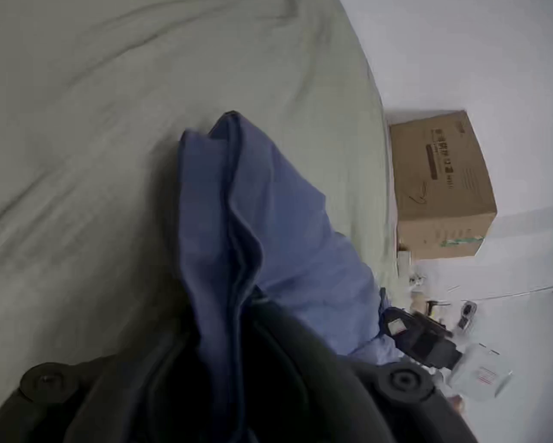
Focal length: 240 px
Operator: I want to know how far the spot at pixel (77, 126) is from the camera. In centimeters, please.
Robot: About 6.0 cm
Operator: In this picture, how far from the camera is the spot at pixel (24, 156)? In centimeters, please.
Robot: About 4.5 cm
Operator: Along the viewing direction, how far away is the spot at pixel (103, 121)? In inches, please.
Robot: About 2.7 in
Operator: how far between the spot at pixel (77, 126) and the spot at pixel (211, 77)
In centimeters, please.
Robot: About 8.1 cm
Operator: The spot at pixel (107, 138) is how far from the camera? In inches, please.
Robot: About 2.8 in
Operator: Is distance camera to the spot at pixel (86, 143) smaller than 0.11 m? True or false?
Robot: True
